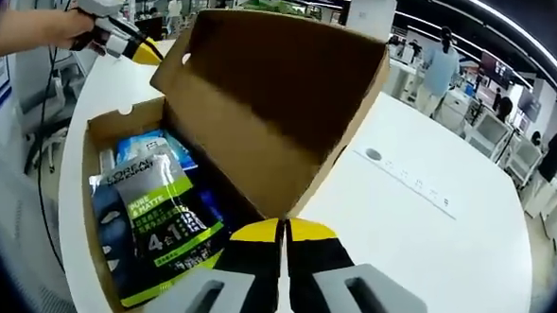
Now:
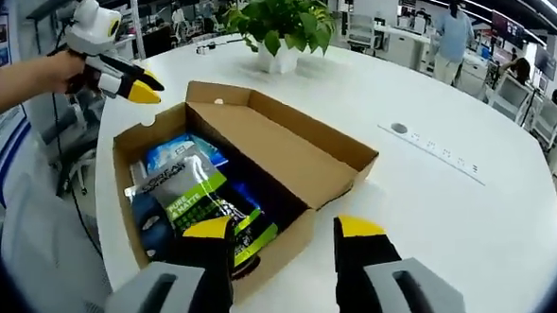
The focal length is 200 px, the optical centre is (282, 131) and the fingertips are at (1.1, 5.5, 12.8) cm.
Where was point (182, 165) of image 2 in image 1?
[150, 162]
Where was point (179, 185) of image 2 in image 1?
[144, 183]
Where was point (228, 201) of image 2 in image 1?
[191, 209]
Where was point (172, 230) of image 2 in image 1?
[131, 229]
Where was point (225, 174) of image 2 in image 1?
[192, 180]
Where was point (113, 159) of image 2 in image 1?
[84, 142]
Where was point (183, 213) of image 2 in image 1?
[143, 214]
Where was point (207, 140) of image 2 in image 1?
[180, 140]
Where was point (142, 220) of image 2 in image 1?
[102, 213]
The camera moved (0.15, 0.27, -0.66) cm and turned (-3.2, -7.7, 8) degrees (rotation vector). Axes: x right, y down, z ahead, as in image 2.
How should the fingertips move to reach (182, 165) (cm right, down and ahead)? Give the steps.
Match in image 1: (150, 162)
Lens distortion: too large to triangulate
Estimated depth ≈ 21.8 cm
Right of the camera ≈ -12.2 cm
Down from the camera ≈ 4.0 cm
Offset = (right, down, depth) - fingertips = (-12.2, 4.0, 21.8) - (1.1, 5.5, 12.8) = (-13.3, -1.5, 9.0) cm
Between the fingers? no
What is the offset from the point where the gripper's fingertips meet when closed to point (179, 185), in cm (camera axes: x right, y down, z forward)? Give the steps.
Match in image 1: (144, 183)
Lens distortion: too large to triangulate
Estimated depth ≈ 19.3 cm
Right of the camera ≈ -11.4 cm
Down from the camera ≈ 5.9 cm
Offset = (right, down, depth) - fingertips = (-11.4, 5.9, 19.3) - (1.1, 5.5, 12.8) = (-12.5, 0.4, 6.5) cm
Between the fingers? no
